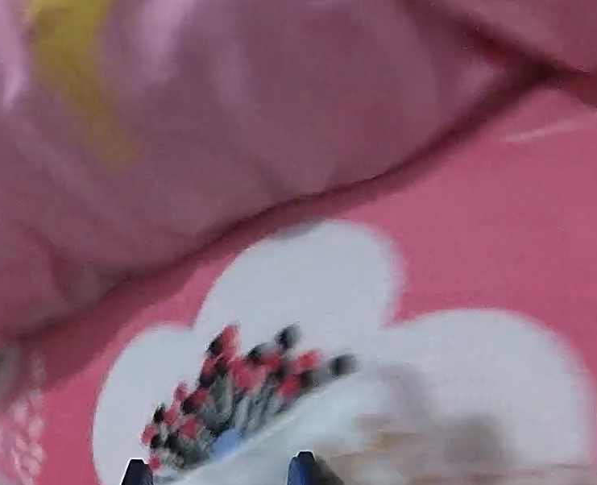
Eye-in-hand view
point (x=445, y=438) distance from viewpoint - 5.2 inches
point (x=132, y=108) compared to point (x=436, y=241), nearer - point (x=436, y=241)
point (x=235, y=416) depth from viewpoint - 7.5 inches
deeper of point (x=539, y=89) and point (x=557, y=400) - point (x=539, y=89)
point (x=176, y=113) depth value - 8.3 inches
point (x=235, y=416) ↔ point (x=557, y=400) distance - 4.9 inches
